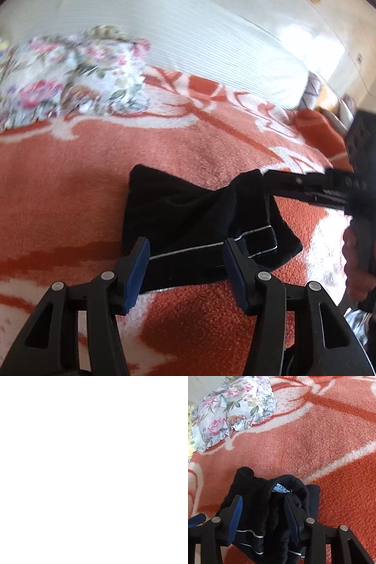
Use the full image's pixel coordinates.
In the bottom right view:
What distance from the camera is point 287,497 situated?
0.112m

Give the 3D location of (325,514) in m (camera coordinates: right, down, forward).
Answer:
(0.071, 0.069, 0.168)

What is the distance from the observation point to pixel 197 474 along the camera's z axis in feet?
1.428

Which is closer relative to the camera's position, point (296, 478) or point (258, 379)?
point (296, 478)

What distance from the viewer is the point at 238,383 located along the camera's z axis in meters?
0.371

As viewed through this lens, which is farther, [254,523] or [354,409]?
[354,409]

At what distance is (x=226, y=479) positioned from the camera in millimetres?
329

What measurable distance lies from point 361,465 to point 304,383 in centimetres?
41.1

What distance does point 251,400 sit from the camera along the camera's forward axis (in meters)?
0.367

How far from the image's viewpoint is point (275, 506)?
0.137m

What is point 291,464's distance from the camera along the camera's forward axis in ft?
0.852

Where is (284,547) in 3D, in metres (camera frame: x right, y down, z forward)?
(0.006, 0.093, 0.120)

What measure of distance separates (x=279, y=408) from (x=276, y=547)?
0.392 meters

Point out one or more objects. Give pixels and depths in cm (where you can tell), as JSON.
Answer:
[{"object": "pants", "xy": [260, 505]}, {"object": "white label", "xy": [280, 489], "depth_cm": 14.8}]

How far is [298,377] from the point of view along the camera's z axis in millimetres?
370

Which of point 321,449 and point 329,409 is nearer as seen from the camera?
point 321,449

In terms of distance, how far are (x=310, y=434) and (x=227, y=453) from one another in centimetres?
28.7

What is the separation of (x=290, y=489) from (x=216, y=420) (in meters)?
0.469
